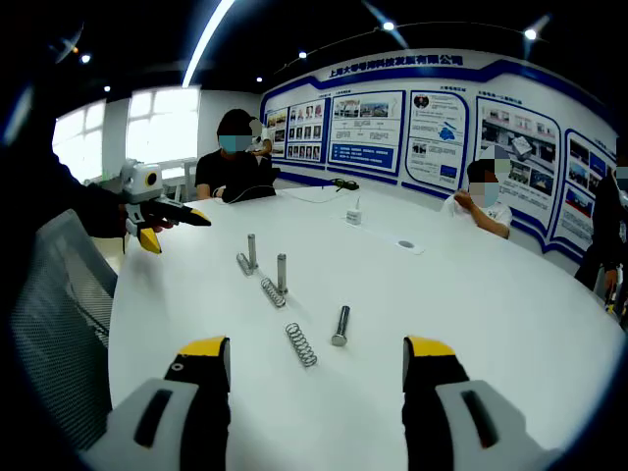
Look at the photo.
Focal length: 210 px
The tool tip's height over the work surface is 0.075 metres.
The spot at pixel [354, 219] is 0.018 metres above the work surface.
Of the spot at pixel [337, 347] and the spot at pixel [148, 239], the spot at pixel [337, 347] is lower.
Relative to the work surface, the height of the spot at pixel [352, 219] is 0.017 metres.
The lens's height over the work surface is 0.183 metres.
